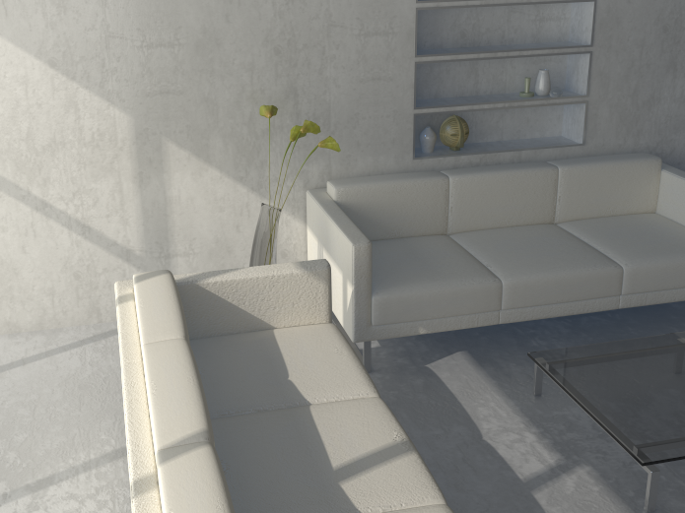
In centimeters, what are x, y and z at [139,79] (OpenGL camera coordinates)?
(-91, 79, -384)

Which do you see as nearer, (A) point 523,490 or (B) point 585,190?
(A) point 523,490

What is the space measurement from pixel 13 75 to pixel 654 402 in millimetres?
2879

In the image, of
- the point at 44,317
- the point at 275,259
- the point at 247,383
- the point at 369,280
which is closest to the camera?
the point at 247,383

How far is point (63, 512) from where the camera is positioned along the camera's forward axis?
2.85m

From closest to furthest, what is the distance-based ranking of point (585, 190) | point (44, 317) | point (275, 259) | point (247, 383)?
point (247, 383)
point (275, 259)
point (44, 317)
point (585, 190)

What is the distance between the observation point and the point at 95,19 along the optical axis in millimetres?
3699

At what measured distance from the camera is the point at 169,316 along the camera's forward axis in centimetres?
271

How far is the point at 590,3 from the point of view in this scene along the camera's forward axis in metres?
4.33

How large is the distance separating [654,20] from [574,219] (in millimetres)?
1079

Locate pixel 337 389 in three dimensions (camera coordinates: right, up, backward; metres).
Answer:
(-0.02, -0.43, -2.85)

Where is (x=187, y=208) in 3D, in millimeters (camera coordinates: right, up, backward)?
(-734, 229, -4109)

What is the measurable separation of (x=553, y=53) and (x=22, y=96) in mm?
2530

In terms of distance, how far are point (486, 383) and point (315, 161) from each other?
1.33 meters

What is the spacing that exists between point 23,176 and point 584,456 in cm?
261

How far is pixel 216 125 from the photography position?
4.01 metres

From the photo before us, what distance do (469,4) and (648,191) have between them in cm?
132

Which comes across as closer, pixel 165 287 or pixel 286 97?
pixel 165 287

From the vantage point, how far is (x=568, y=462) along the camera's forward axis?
10.3ft

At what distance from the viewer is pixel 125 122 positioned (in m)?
3.89

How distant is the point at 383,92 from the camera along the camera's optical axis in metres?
4.17

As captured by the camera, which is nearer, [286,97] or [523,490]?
[523,490]

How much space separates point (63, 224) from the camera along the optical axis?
3.97 meters
